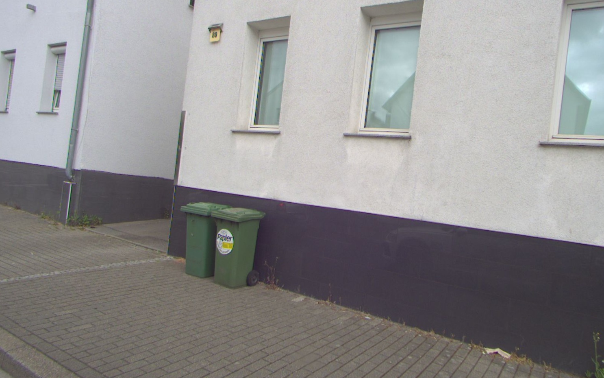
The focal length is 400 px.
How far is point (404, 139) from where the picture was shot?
4318mm

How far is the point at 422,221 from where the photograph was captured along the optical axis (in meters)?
4.15

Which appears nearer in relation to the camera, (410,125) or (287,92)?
(410,125)

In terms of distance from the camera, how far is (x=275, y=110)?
574 centimetres

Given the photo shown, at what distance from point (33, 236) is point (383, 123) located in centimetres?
607

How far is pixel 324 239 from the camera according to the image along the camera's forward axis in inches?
191

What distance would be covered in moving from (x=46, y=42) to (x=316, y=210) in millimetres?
7859

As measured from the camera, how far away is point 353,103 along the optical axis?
479 cm

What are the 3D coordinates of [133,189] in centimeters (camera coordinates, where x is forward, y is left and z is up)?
(908, 363, -1)

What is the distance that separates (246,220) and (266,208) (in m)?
0.50

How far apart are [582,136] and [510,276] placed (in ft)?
4.77

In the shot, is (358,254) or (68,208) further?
(68,208)

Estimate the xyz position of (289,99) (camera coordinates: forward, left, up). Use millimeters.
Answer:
(5262, 154, 1118)

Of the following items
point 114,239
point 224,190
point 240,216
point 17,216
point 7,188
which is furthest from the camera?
point 7,188

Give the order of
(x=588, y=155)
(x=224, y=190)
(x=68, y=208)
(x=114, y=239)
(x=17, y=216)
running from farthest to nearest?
(x=17, y=216) > (x=68, y=208) > (x=114, y=239) > (x=224, y=190) > (x=588, y=155)

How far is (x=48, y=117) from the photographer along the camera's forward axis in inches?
352

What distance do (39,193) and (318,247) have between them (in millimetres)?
7119

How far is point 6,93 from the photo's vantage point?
10666 mm

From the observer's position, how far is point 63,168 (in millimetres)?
8508

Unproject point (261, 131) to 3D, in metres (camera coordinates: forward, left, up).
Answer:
(5.45, 0.53, 0.74)

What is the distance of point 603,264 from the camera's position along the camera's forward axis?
319cm

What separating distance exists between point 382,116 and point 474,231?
1.77 m

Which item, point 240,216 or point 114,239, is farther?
point 114,239
